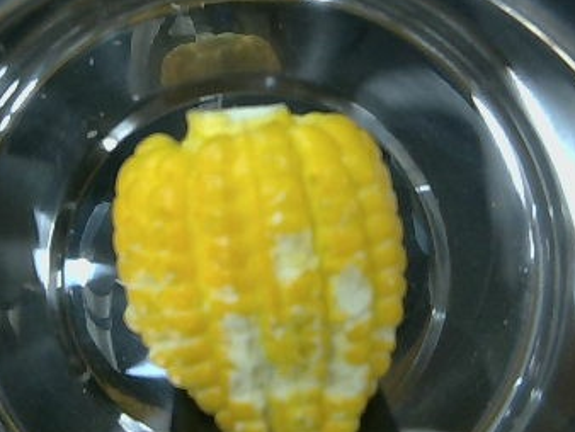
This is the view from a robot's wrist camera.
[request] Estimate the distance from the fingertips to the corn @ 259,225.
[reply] 43 mm
